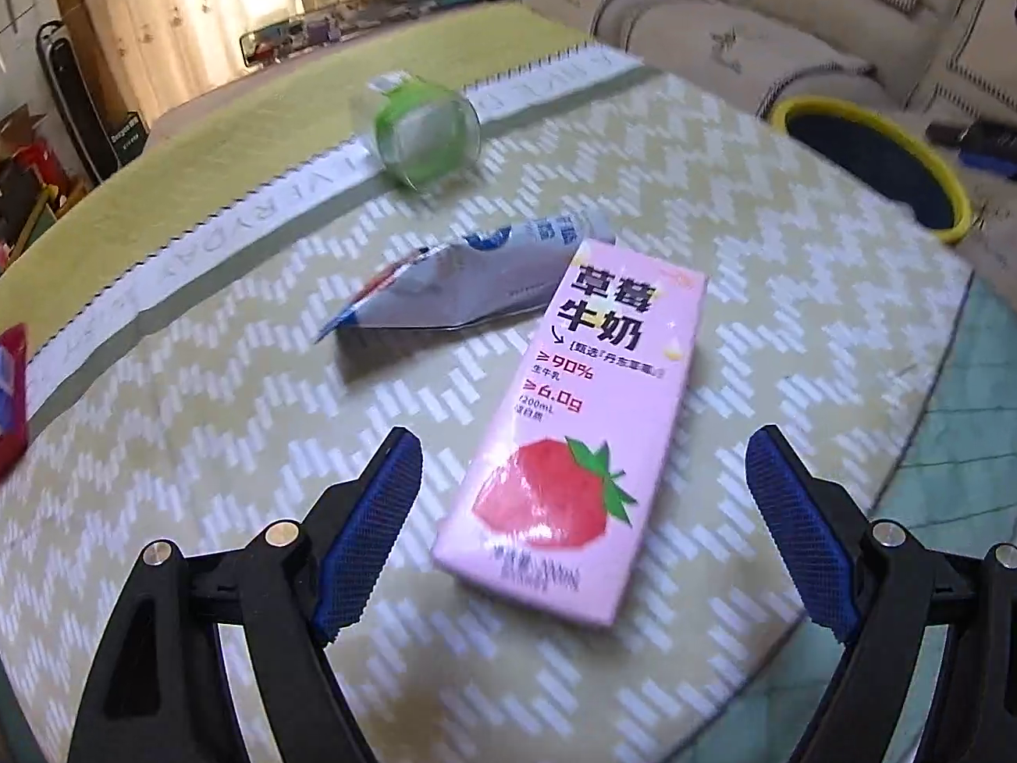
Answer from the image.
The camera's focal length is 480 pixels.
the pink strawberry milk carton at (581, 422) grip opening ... 5 centimetres
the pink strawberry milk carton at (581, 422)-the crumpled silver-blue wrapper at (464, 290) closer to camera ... the pink strawberry milk carton
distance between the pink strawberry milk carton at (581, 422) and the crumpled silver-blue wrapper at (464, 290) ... 8 centimetres
